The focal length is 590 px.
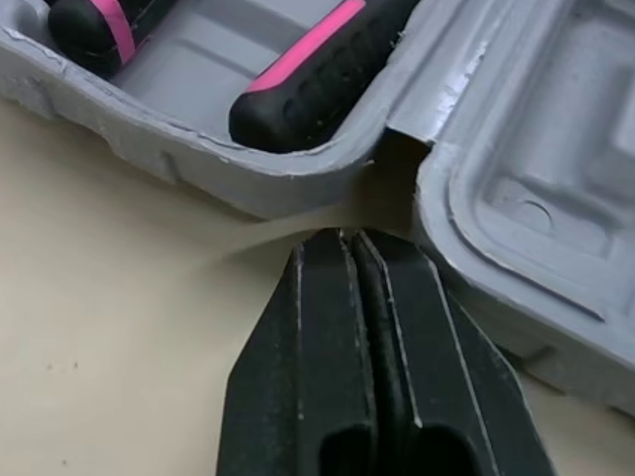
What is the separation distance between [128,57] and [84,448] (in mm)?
69

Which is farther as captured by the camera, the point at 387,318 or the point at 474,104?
the point at 474,104

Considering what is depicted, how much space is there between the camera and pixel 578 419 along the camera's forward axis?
0.309 ft

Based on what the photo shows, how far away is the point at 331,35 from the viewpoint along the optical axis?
0.102m

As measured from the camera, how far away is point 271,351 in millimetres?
66

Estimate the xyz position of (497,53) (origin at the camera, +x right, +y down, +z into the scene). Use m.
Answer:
(0.029, -0.029, 0.095)

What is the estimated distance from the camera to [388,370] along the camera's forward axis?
6.1 centimetres

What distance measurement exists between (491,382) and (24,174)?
0.088m

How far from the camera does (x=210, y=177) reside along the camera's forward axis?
93 mm

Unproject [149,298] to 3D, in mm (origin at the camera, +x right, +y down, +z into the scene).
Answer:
(-28, 10, 96)

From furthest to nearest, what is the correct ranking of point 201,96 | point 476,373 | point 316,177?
point 201,96 > point 316,177 > point 476,373

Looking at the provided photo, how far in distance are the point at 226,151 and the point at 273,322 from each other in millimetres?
28

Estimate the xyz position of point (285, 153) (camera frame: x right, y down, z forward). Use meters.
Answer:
(-0.005, -0.013, 0.095)

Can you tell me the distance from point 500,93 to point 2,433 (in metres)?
0.093

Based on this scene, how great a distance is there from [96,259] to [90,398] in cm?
2.4

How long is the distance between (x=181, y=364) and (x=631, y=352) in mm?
65

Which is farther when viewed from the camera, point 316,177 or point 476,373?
point 316,177

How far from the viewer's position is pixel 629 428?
94 mm

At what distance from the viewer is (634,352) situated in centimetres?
7.5

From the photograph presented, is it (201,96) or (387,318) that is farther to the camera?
(201,96)

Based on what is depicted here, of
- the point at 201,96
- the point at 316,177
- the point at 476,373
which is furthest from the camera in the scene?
the point at 201,96

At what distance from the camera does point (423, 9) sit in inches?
4.07

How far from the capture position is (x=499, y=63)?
9.4cm
